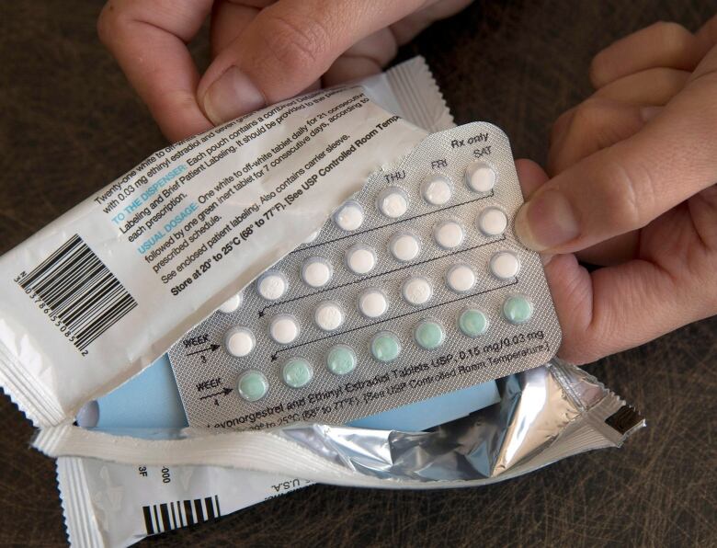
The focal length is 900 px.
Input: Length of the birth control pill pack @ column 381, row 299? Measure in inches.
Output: 3.8
